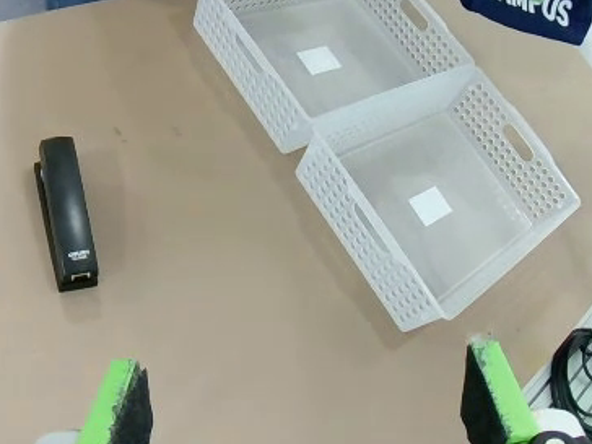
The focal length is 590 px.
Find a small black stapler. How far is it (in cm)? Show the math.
Pixel: (59, 181)
Opposite edges: (50, 138), (79, 286)
Size in the image = sqrt((79 - 50)**2 + (286 - 138)**2) = 151 px
True size ~ 11.8 cm
Distance from the camera = focal length * true size / size in the image = 590 * 11.8 / 151 = 46.1 cm
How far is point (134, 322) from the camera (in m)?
0.448
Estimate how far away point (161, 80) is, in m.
0.578
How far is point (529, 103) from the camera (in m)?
0.842
